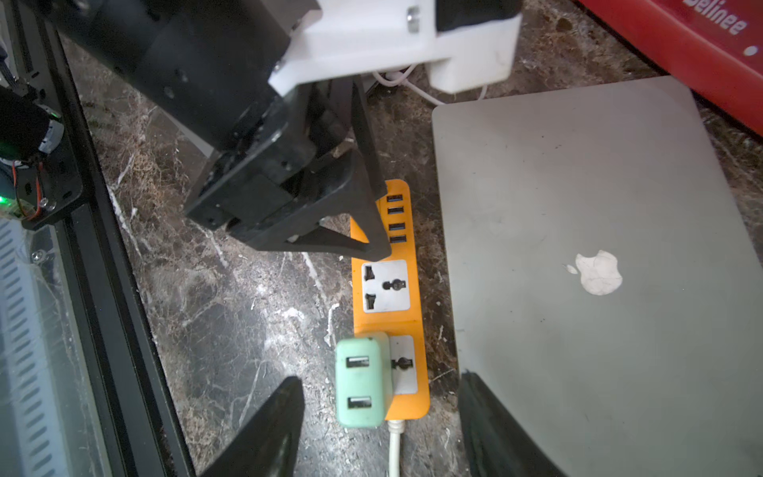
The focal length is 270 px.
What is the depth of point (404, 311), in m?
0.189
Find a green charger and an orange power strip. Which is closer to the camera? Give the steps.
Green charger: at (364, 365), depth: about 14.1 cm
Orange power strip: at (398, 323), depth: about 18.7 cm
Compare the depths: 14.1 < 18.7
Answer: green charger
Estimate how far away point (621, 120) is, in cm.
22.2
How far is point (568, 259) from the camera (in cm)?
20.0
